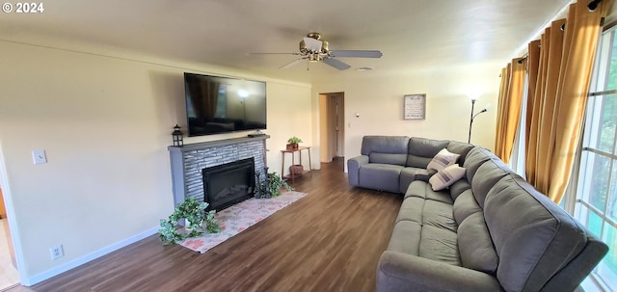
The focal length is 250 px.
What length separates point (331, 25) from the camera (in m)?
2.12

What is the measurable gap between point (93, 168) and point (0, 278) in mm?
1209

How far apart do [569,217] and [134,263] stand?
11.1ft

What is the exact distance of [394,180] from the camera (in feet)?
14.1

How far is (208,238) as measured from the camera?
2.95 metres

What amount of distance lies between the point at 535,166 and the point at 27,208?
4.35 m

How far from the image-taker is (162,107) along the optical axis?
323 cm

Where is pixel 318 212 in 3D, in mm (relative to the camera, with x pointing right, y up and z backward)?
(148, -971, -3660)

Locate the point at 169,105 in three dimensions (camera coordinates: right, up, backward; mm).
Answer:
(-1832, 532, -3297)

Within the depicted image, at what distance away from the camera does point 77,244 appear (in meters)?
2.53

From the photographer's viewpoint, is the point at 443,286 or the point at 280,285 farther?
the point at 280,285

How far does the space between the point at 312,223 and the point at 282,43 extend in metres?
2.23

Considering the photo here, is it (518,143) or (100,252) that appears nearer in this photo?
(100,252)

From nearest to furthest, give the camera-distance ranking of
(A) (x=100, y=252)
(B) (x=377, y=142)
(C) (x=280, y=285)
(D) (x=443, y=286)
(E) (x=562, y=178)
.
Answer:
1. (D) (x=443, y=286)
2. (E) (x=562, y=178)
3. (C) (x=280, y=285)
4. (A) (x=100, y=252)
5. (B) (x=377, y=142)

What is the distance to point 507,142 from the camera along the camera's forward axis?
10.9 feet

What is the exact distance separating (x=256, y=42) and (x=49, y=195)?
2.45 m

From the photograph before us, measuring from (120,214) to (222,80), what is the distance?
2.07 metres

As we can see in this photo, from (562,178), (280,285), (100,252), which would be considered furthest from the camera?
(100,252)

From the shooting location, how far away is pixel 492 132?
4535 mm

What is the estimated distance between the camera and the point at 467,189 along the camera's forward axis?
2.73 metres

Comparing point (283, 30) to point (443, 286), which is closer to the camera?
point (443, 286)

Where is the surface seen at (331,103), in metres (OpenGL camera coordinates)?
(0.69, 1.29, -7.64)

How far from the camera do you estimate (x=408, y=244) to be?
6.37 ft
